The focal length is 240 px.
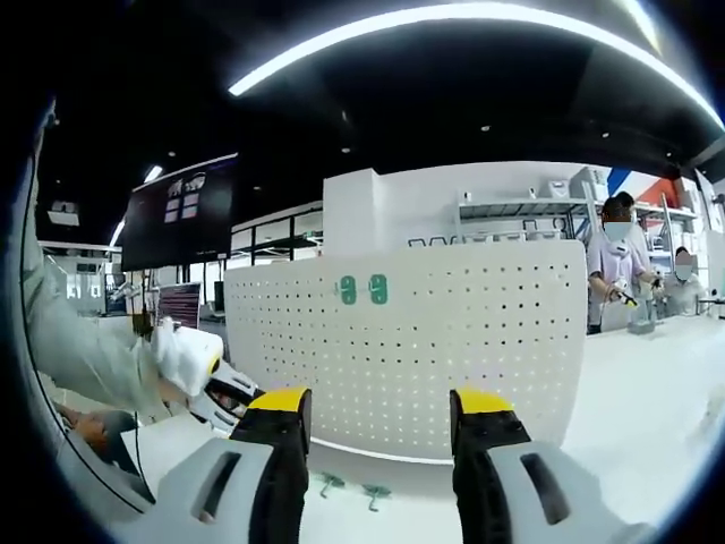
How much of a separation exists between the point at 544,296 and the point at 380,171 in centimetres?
317.5

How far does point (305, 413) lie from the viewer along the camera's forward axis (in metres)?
0.084

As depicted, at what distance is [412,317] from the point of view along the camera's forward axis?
1.119 ft

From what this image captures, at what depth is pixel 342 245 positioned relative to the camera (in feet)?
9.554

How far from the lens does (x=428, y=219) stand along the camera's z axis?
279.5cm

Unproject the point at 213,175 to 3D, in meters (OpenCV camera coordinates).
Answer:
(-0.528, -0.340, 0.598)

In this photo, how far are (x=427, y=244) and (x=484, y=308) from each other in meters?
2.574

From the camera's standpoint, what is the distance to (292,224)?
403.4cm

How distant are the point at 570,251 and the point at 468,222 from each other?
2595mm

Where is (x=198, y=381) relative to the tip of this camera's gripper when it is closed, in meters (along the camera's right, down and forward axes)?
(-0.188, 0.047, 0.049)

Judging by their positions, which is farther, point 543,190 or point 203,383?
point 543,190

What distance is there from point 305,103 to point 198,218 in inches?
80.60

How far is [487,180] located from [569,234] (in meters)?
1.234

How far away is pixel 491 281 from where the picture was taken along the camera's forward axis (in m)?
0.303

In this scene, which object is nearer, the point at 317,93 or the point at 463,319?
the point at 463,319

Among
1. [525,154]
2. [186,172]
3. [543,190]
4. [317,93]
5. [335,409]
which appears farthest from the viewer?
[525,154]

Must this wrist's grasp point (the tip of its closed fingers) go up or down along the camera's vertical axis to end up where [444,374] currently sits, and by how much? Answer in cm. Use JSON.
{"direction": "down", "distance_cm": 8.5}

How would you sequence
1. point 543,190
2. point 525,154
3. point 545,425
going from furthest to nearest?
point 525,154, point 543,190, point 545,425

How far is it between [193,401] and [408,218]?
291.2 centimetres

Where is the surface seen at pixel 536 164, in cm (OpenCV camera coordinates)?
(203.9, -144.7, 228.0)

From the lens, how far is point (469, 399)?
0.296 feet

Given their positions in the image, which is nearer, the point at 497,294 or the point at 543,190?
the point at 497,294

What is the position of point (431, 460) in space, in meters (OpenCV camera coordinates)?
(0.098, 0.318, 0.324)

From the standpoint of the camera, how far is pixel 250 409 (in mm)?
72

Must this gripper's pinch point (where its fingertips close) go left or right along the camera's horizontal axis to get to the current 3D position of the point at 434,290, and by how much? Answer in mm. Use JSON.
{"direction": "right", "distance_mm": 72}

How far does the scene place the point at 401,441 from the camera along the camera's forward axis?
345mm

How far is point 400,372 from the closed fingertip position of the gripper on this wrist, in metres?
0.237
